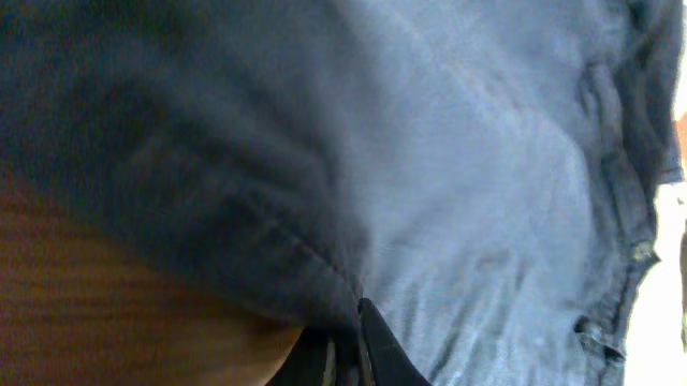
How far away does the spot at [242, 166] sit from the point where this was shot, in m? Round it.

About 0.08 metres.

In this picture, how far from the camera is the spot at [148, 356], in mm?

The camera is 73 millimetres from the spot at [148, 356].

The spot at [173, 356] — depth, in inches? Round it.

I'd say 3 inches.

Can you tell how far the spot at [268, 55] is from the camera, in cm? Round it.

Close to 9 centimetres.

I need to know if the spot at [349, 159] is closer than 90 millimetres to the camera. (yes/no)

no

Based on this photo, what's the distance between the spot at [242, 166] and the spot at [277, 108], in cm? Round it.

It's about 2 centimetres.

